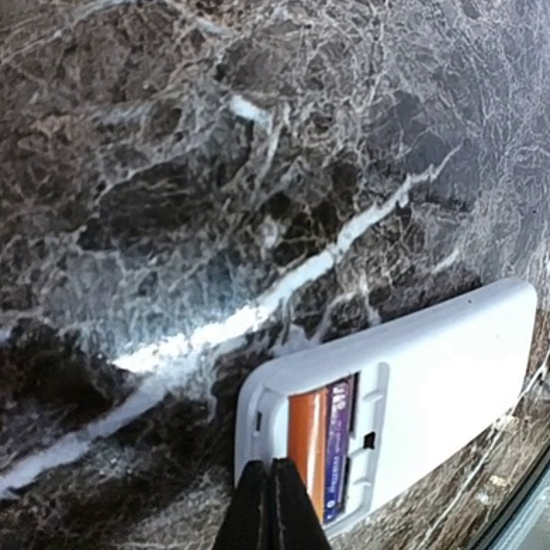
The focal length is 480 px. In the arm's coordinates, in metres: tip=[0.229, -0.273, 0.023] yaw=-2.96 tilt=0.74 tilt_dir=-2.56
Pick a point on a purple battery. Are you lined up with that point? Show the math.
Purple battery: at (338, 390)
Going straight down, the gripper lands at: (233, 451)
Offset right in the picture ≈ 0.017 m
Offset up in the picture ≈ 0.016 m
Picture right, in the arm's axes = (cos(yaw), sin(yaw)) = (cos(-2.96), sin(-2.96)) = (-0.984, -0.181)
Picture up, in the arm's axes = (-sin(yaw), cos(yaw)) = (0.181, -0.984)
Move = offset right × picture right + offset up × picture up = 0.017 × (-0.984, -0.181) + 0.016 × (0.181, -0.984) = (-0.014, -0.019) m
Target = tip + move = (0.229, -0.273) + (-0.014, -0.019) = (0.215, -0.292) m
Length of the move = √((-0.014)² + (-0.019)²) = 0.024 m
Lined up (within 0.02 m)? 0.024 ≥ 0.02, so no
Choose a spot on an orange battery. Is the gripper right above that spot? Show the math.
Orange battery: at (307, 431)
Going straight down, the gripper lands at: (233, 451)
Offset right in the picture ≈ 0.008 m
Offset up in the picture ≈ 0.010 m
Picture right, in the arm's axes = (cos(yaw), sin(yaw)) = (cos(-2.96), sin(-2.96)) = (-0.984, -0.181)
Picture up, in the arm's axes = (-sin(yaw), cos(yaw)) = (0.181, -0.984)
Move = offset right × picture right + offset up × picture up = 0.008 × (-0.984, -0.181) + 0.010 × (0.181, -0.984) = (-0.006, -0.011) m
Target = tip + move = (0.229, -0.273) + (-0.006, -0.011) = (0.223, -0.284) m
Length of the move = √((-0.006)² + (-0.011)²) = 0.013 m
Lined up (within 0.02 m)? 0.013 < 0.02, so yes
